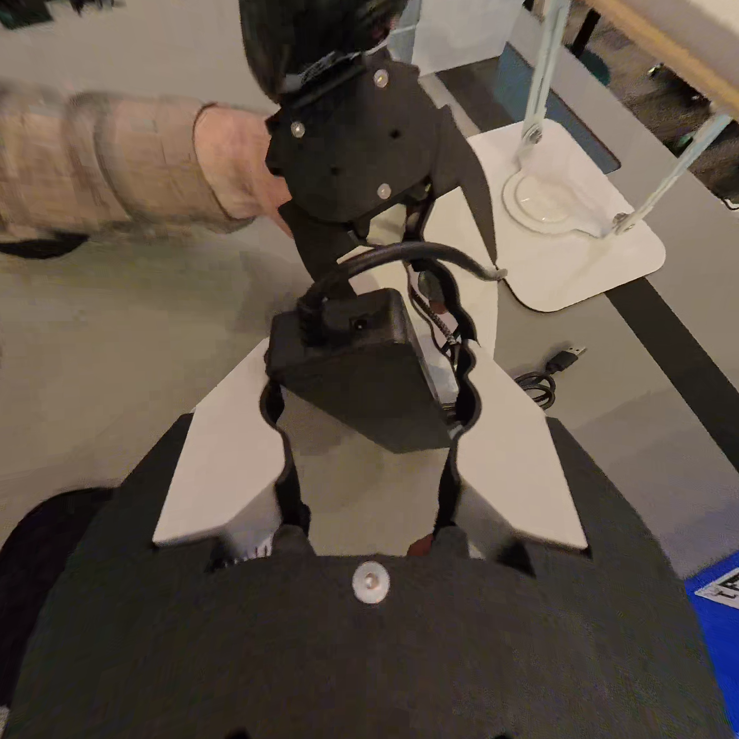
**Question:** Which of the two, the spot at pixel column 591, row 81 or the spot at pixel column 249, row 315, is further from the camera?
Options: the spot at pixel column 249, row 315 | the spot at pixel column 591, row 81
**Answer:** the spot at pixel column 591, row 81

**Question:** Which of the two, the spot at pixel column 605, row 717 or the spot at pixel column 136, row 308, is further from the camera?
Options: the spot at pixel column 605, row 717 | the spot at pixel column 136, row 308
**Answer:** the spot at pixel column 136, row 308

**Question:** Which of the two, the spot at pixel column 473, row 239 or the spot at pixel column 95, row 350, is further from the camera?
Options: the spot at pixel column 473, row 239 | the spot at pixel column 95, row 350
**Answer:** the spot at pixel column 95, row 350

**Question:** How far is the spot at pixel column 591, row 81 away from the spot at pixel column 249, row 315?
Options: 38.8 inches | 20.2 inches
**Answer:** 20.2 inches

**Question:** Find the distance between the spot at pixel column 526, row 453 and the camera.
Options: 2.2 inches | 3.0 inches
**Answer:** 3.0 inches

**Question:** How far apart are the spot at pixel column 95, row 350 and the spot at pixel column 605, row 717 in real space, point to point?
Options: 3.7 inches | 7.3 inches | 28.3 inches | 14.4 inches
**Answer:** 14.4 inches

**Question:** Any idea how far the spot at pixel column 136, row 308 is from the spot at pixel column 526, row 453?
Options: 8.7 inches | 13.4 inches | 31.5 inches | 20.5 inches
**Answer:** 13.4 inches

